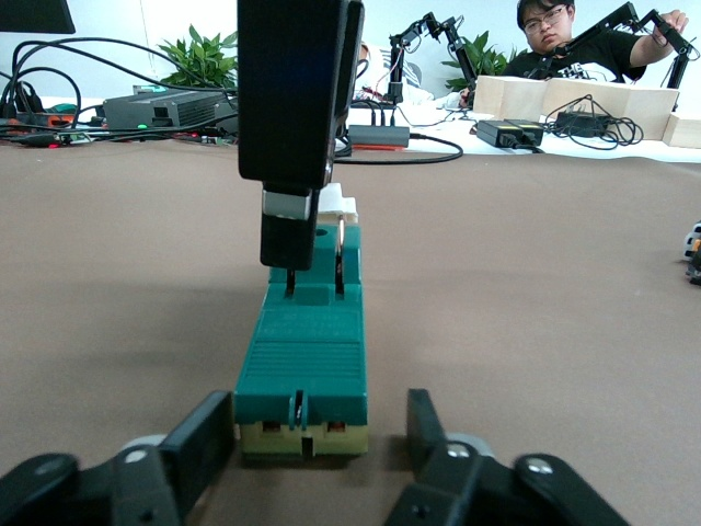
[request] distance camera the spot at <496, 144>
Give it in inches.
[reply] 27.9 inches
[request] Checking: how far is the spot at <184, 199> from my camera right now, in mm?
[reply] 394 millimetres
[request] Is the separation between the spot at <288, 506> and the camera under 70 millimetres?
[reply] no
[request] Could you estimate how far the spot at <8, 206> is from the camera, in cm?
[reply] 36.7 centimetres
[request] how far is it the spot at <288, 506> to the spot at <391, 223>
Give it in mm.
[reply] 256 millimetres
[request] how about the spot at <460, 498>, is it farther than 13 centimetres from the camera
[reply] no
